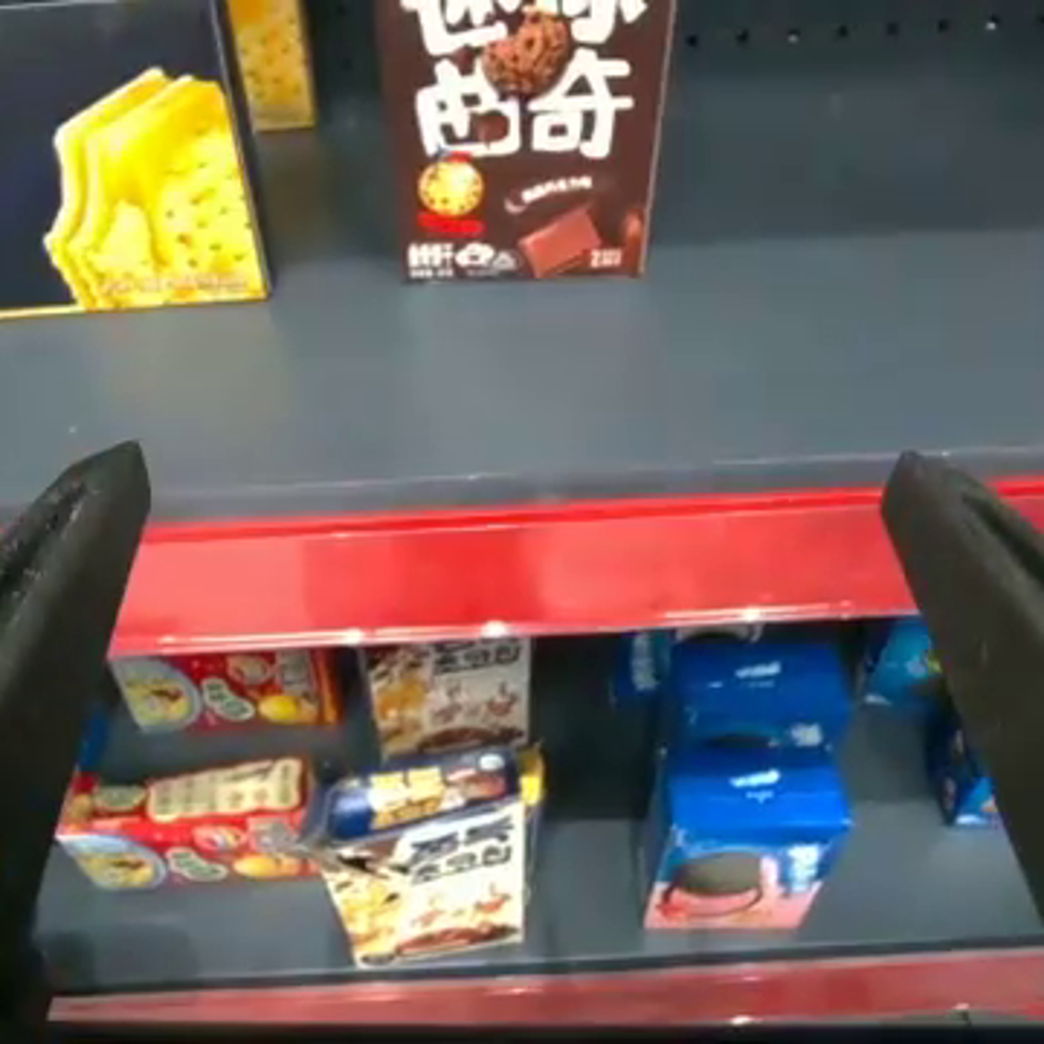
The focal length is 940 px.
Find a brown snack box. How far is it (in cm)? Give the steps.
Position in the image: (520, 76)
Edges: (390, 140), (656, 140)
Size in the image = 656 − 390 = 266 px
Physical size ≈ 8.9 cm
Depth = focal length × physical size / size in the image = 940 × 8.9 / 266 = 31.5 cm
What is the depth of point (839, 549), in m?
0.28
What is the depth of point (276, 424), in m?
0.30
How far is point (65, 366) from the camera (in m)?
0.33
